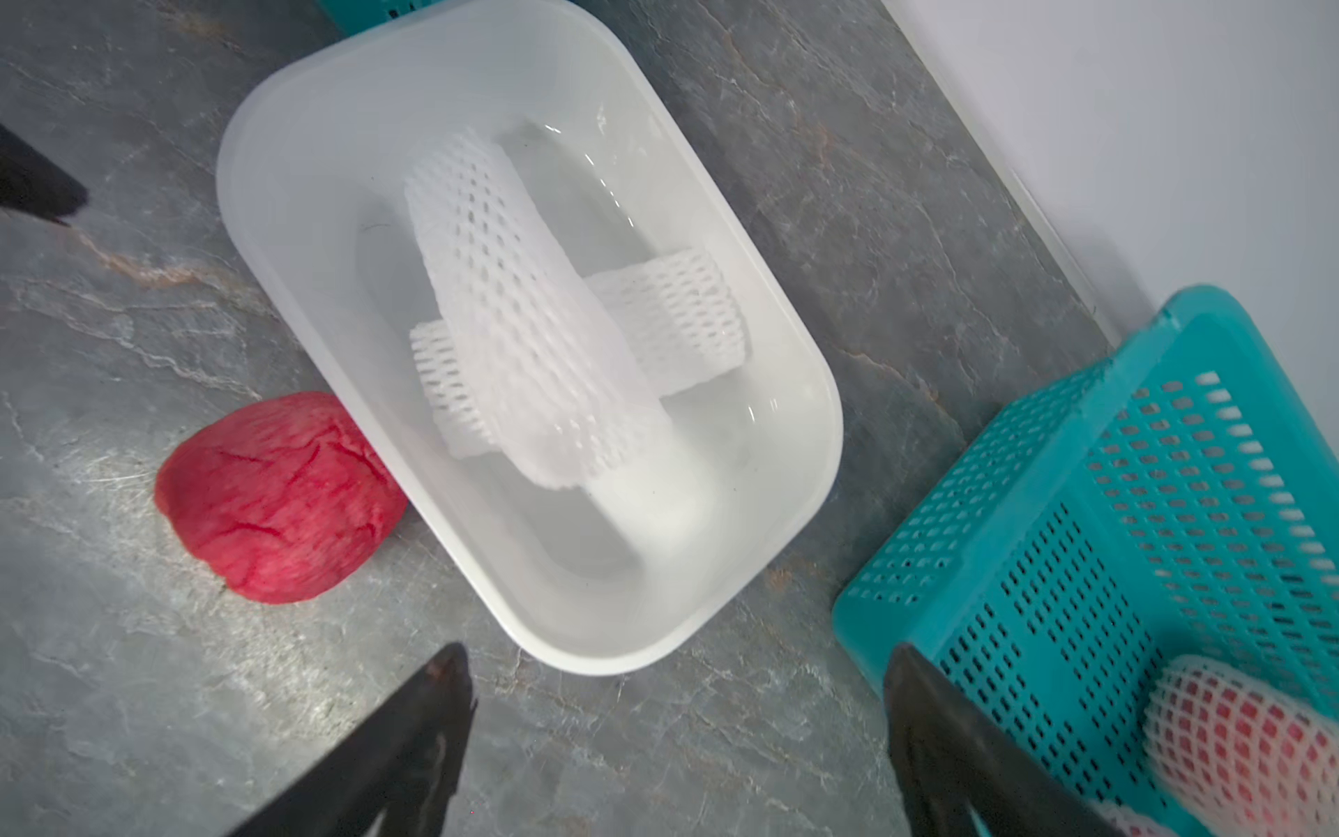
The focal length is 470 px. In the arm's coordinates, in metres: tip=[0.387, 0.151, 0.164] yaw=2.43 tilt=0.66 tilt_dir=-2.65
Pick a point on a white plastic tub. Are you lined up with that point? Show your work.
White plastic tub: pixel (602, 570)
Going straight down, the gripper lands at: (596, 560)
Offset right in the image: about 0.003 m
Offset up in the image: about -0.005 m
Image right, in the arm's axes = (cos(yaw), sin(yaw)) = (cos(2.43), sin(2.43)) = (-0.757, 0.653)
Image up, in the arm's axes = (-sin(yaw), cos(yaw)) = (-0.653, -0.757)
Move = offset right * image right + offset up * image up = 0.003 * (-0.757, 0.653) + (-0.005) * (-0.653, -0.757) = (0.001, 0.006) m
New position = tip + move = (0.387, 0.151) + (0.001, 0.006) = (0.388, 0.157) m
Length of the move = sqrt(0.001^2 + 0.006^2) = 0.006 m
Lined up (within 0.02 m)? 0.006 < 0.02, so yes
